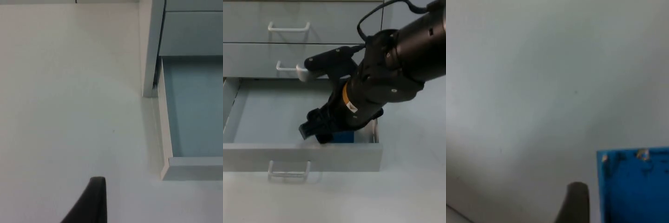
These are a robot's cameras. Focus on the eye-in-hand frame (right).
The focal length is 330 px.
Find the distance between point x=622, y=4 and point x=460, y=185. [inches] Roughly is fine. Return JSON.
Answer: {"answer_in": 5}
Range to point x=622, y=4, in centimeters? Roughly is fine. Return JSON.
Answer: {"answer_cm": 18}
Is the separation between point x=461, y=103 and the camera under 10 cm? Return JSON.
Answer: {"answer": false}
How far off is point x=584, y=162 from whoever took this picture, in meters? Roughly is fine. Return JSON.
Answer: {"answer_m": 0.17}
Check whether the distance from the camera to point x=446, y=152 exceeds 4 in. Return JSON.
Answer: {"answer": true}
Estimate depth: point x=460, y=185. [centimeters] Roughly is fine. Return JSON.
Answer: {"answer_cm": 17}
